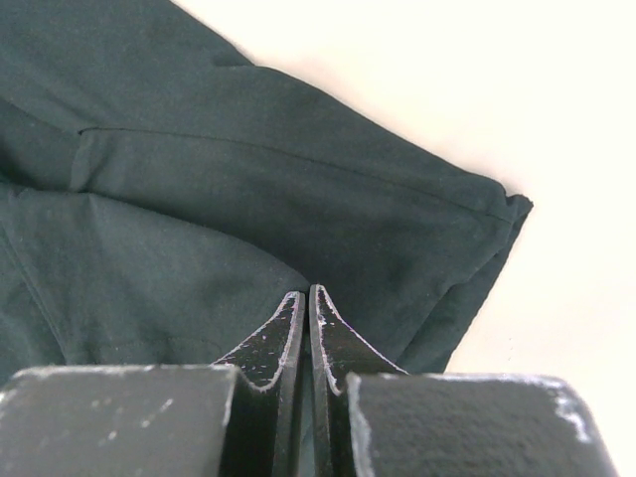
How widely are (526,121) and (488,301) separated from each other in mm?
113

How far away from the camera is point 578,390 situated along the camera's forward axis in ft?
0.80

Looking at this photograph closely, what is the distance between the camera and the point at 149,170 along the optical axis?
22.5 cm

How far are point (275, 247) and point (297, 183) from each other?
40 millimetres

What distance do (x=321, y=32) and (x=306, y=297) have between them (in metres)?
0.18

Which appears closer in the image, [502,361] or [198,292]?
[198,292]

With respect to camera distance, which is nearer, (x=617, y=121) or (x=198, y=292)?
(x=198, y=292)

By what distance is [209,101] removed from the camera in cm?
22.5

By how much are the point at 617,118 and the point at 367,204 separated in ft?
0.54

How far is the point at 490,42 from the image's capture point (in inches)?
9.23

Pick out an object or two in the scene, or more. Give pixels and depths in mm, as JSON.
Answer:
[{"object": "pale table", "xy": [477, 70], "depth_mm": 235}, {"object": "black shirt", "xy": [249, 190], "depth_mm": 224}]

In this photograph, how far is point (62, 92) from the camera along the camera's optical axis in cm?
22.2

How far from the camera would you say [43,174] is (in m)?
0.23

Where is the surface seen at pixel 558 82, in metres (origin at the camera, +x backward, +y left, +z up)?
(-0.237, -0.148, 0.098)

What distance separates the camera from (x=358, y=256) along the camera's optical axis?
229 mm

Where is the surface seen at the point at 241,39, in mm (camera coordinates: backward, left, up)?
(-231, 45, 121)

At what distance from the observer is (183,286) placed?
0.21m
